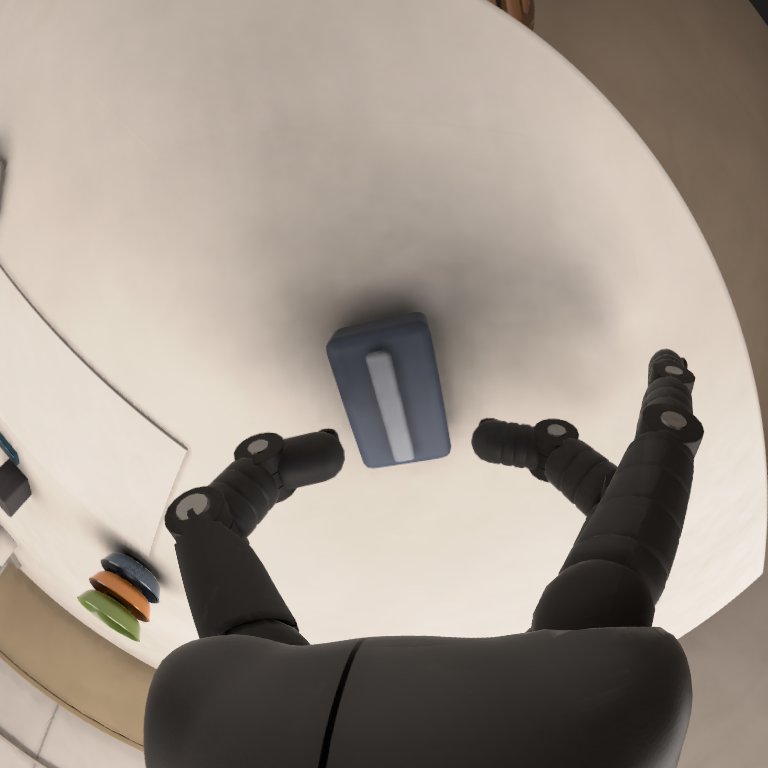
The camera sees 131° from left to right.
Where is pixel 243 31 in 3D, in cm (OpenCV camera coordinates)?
(-6.9, -17.3, 8.7)

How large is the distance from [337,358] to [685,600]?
0.683m

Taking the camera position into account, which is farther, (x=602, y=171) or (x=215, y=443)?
(x=215, y=443)

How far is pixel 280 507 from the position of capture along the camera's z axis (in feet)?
0.708

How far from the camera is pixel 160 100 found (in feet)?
0.335

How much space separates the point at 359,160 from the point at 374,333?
3.03 inches

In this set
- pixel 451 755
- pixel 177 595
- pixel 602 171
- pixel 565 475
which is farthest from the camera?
pixel 177 595

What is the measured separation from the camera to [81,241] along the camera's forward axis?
13.6 cm

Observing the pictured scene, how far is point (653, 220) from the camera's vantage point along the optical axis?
0.387 feet

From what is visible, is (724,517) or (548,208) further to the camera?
(724,517)

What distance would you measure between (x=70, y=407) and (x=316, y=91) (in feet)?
0.943

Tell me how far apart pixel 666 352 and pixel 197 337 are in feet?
0.713

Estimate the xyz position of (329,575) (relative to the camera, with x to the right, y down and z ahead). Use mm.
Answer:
(-47, 164, 253)

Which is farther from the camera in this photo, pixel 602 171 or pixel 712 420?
pixel 712 420

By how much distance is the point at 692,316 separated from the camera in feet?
0.448

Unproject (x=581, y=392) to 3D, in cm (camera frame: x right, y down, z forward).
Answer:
(10.9, 0.5, 16.4)

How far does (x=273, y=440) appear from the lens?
0.377 ft

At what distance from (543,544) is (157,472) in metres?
0.305

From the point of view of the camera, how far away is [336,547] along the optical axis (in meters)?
0.232

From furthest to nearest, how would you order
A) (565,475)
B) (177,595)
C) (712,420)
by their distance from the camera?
1. (177,595)
2. (712,420)
3. (565,475)

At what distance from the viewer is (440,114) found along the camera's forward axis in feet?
0.360

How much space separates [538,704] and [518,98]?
0.183 m

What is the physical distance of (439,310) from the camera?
0.150m
